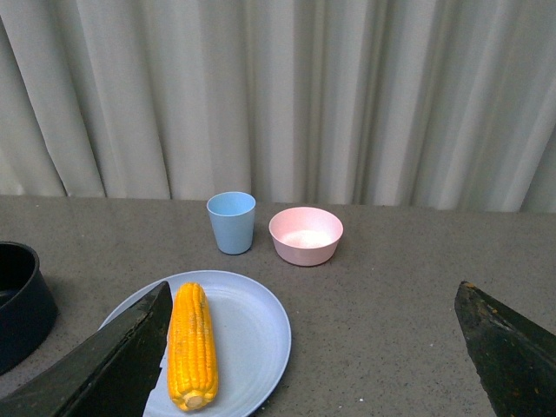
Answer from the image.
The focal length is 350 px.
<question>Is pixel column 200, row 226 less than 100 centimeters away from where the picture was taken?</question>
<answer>yes</answer>
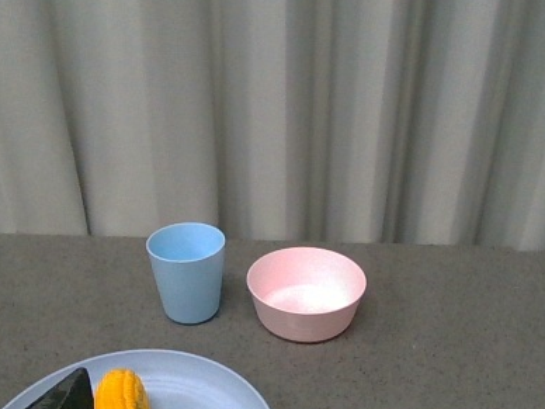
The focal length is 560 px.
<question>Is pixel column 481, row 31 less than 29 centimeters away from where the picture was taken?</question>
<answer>no</answer>
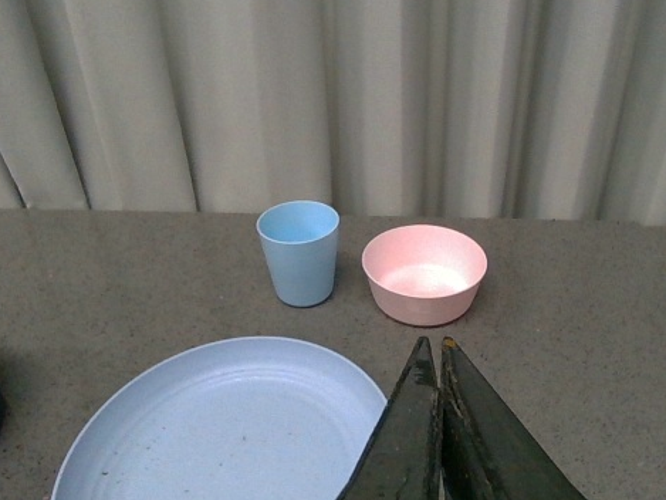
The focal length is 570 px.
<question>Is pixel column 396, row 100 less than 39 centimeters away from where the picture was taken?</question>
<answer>no</answer>
